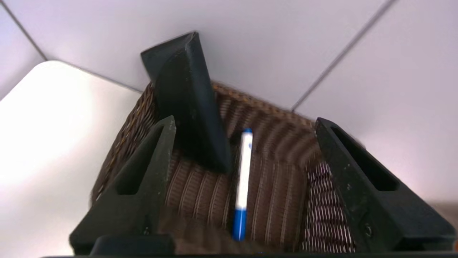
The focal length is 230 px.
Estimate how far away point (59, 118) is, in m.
0.35
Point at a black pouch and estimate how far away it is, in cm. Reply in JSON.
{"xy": [186, 100], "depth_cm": 25.5}
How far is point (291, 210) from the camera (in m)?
0.36
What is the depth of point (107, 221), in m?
0.07
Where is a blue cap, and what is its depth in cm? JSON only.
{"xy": [240, 224], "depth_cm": 31.4}
